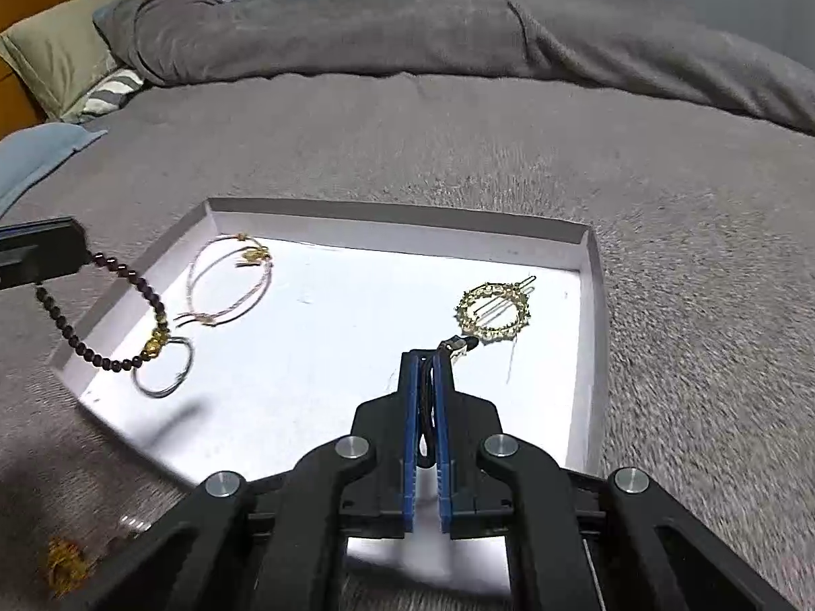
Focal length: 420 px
Q: Does the gold hair clip exceed the width that fits between gripper fingers opened to 7 centimeters? (Y/N)
A: N
Q: Work out the camera-relative left/right, up/down and forward/back move that takes the gold hair clip at (494,313) to the spot where the tray at (400,212) is.
A: 5.3 centimeters to the left, then 5.9 centimeters up, then 3.6 centimeters forward
